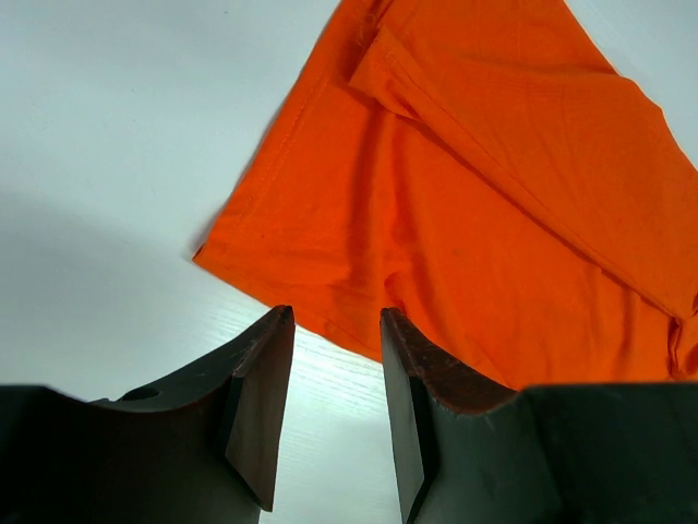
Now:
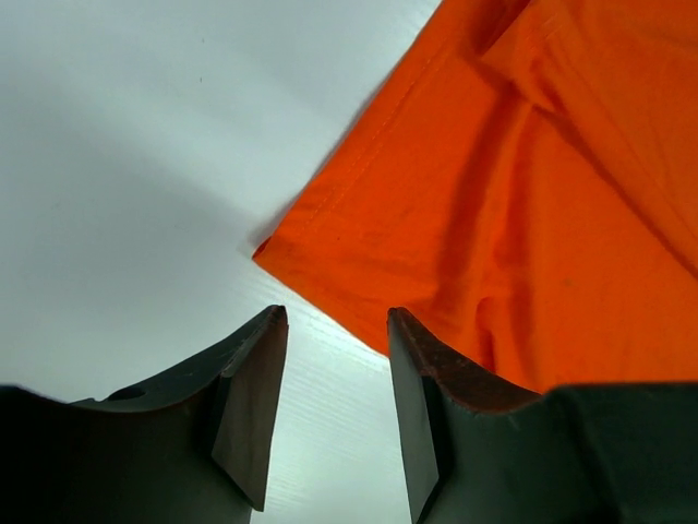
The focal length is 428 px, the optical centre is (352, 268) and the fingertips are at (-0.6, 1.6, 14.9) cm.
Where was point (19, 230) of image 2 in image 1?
out of view
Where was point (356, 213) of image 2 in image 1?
[273, 214]
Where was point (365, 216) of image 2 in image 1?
[282, 216]
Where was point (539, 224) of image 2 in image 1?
[421, 206]
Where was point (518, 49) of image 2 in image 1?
[373, 74]
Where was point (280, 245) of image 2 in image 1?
[215, 247]
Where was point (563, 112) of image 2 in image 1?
[418, 118]
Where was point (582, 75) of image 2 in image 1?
[425, 89]
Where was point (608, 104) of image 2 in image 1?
[449, 108]
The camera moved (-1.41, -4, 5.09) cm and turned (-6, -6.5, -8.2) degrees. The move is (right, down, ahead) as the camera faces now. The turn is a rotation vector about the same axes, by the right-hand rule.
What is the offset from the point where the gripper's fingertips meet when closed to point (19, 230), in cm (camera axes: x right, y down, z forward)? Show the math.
In image 1: out of view, so can't triangulate
Depth ≈ 20.7 cm
Right of the camera ≈ -16.3 cm
Down from the camera ≈ -1.8 cm
From the fingertips = (right, down, depth) - fingertips = (-16.3, -1.8, 20.7) - (-0.6, 1.6, 14.9) = (-15.7, -3.4, 5.8) cm
Would the fingertips close on that exact spot? no
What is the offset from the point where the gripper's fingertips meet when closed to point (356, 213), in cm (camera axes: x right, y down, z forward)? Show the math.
In image 1: (273, 214)
Lens distortion: small
Without the rotation = (273, 214) rotated by (6, 6.5, 8.2) degrees = (333, 161)
Parallax in y = 161 - 213 = -52 px
Pixels from centre = 161 - 268 = -107 px
Depth = (focal length × move down - pixels from centre × move ahead) / parallax = (428 × (-4) - (-107) × 5.09) / (-52) = (-1712 - (-544.63)) / (-52) = -1167.37 / (-52) = 22.4 cm
Right of the camera = (x - centre x) × depth / focal length = (356 - 352) × 22.4 / 428 = 0.2 cm
Down from the camera = (y - centre y) × depth / focal length = (213 - 268) × 22.4 / 428 = -2.9 cm
From the fingertips = (right, down, depth) - fingertips = (0.2, -2.9, 22.4) - (-0.6, 1.6, 14.9) = (0.8, -4.5, 7.5) cm
Would the fingertips close on that exact spot? no
